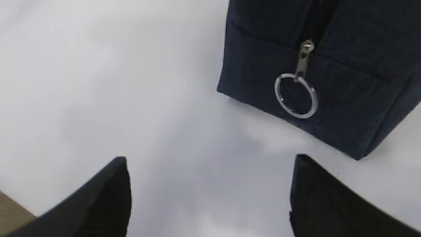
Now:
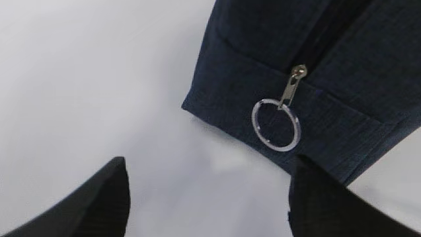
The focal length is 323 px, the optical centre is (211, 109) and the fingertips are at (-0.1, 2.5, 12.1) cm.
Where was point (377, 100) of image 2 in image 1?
[379, 62]
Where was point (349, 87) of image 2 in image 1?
[352, 54]
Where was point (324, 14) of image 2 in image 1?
out of view
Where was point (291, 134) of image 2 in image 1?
[310, 102]
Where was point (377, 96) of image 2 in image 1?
[379, 58]
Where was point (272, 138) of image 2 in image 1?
[296, 107]
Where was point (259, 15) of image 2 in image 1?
[263, 3]
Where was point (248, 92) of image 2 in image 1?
[268, 70]
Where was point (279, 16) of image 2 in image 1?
[280, 1]
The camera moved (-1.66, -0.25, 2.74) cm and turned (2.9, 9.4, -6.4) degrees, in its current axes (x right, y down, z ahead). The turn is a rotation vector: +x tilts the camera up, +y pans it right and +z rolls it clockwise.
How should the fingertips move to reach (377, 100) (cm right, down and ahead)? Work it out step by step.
Match in image 1: (379, 62)
Lens distortion: small
With the camera's turn undone = (379, 62) rotated by (-2.9, -9.4, 6.4) degrees = (319, 96)
Parallax in x = 319 - 377 = -58 px
Pixels from centre = 319 - 211 = 108 px
Depth = (focal length * move right - pixels from centre * move ahead) / parallax = (323 * (-1.66) - 108 * 2.74) / (-58) = (-536.18 - 295.92) / (-58) = -832.1 / (-58) = 14.3 cm
Right of the camera = (x - centre x) * depth / focal length = (377 - 211) * 14.3 / 323 = 7.3 cm
Down from the camera = (y - centre y) * depth / focal length = (100 - 109) * 14.3 / 323 = -0.4 cm
From the fingertips = (right, down, depth) - fingertips = (7.3, -0.4, 14.3) - (-0.1, 2.5, 12.1) = (7.4, -2.9, 2.2) cm
Is that point where the fingertips would close? no
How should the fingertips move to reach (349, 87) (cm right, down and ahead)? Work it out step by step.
Match in image 1: (352, 54)
Lens distortion: small
With the camera's turn undone = (352, 54) rotated by (-2.9, -9.4, 6.4) degrees = (296, 85)
Parallax in x = 296 - 349 = -53 px
Pixels from centre = 296 - 211 = 85 px
Depth = (focal length * move right - pixels from centre * move ahead) / parallax = (323 * (-1.66) - 85 * 2.74) / (-53) = (-536.18 - 232.9) / (-53) = -769.08 / (-53) = 14.5 cm
Right of the camera = (x - centre x) * depth / focal length = (349 - 211) * 14.5 / 323 = 6.2 cm
Down from the camera = (y - centre y) * depth / focal length = (87 - 109) * 14.5 / 323 = -1.0 cm
From the fingertips = (right, down, depth) - fingertips = (6.2, -1.0, 14.5) - (-0.1, 2.5, 12.1) = (6.3, -3.5, 2.4) cm
Is that point where the fingertips would close? no
